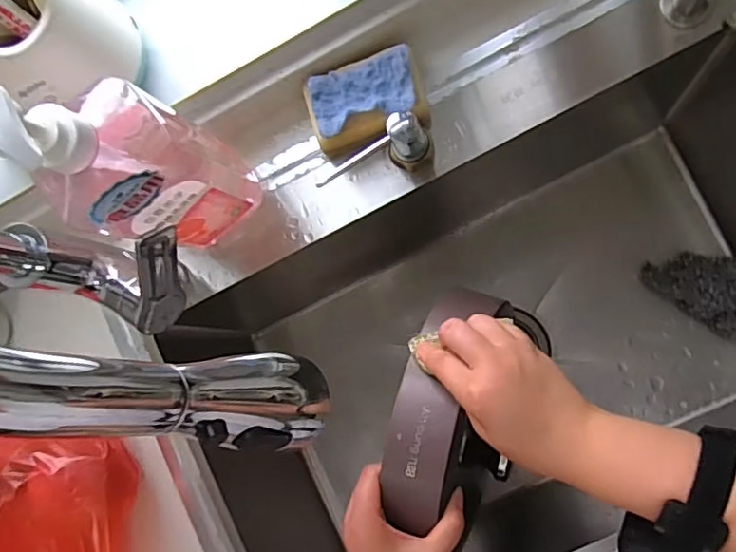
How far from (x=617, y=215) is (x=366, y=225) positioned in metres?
0.320

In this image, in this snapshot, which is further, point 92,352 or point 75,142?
point 92,352

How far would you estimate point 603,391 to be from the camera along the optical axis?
69.8 centimetres

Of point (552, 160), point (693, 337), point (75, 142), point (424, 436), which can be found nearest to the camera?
point (75, 142)

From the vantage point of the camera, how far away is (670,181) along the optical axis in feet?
2.290

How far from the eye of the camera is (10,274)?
1.374ft

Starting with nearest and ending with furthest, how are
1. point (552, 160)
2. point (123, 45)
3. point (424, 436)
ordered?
point (424, 436) → point (123, 45) → point (552, 160)

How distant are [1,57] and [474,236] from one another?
0.509 m

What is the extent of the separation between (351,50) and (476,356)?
1.074 feet

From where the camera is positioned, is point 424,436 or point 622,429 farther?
point 424,436

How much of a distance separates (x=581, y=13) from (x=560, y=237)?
0.271 m

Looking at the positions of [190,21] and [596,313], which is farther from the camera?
[596,313]

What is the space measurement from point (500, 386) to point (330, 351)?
15.66 inches

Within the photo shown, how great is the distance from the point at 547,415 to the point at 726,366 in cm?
42.2

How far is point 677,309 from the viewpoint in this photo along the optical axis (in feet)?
2.246

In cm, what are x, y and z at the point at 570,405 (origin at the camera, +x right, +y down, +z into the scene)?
(13.7, 8.8, 38.5)

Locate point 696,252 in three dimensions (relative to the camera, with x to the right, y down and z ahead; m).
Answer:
(0.391, -0.028, 0.682)

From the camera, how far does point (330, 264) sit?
802 millimetres

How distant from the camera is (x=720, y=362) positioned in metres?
0.670

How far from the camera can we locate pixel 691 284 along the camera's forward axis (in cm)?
66.0

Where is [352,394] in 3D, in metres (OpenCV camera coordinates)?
(-0.018, 0.152, 0.742)

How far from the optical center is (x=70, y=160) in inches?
14.25

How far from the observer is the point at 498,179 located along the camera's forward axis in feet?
2.597
